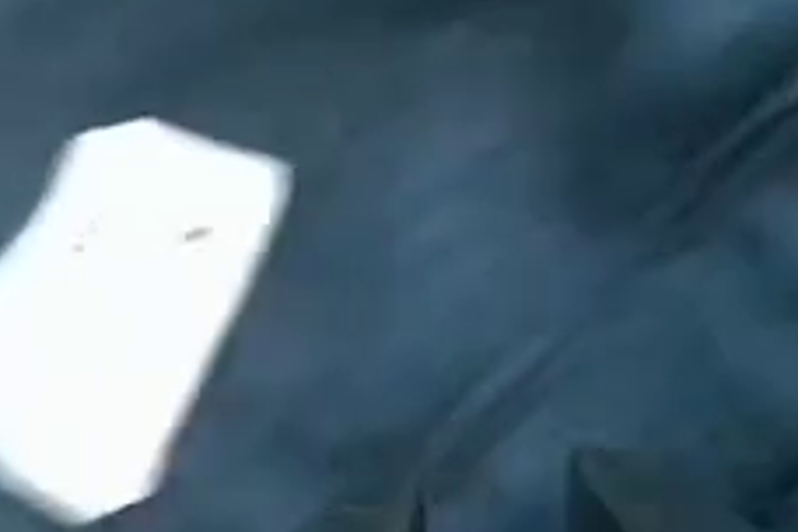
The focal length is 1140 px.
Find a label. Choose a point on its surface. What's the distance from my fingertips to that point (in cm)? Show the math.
Where the fingertips would meet: at (503, 493), depth ≈ 10.9 cm
Label: at (103, 313), depth ≈ 16.9 cm
Ahead = object depth - fingertip depth = 16.9 - 10.9 = 6.0 cm
Right of the fingertips ≈ -5.3 cm
Down from the fingertips ≈ -1.6 cm
Straight-line distance = sqrt(ahead^2 + right^2 + down^2) = sqrt(6.0^2 + (-5.3)^2 + (-1.6)^2) = 8.2 cm
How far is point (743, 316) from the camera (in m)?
0.13
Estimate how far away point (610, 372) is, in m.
0.14
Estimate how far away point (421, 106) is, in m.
0.15
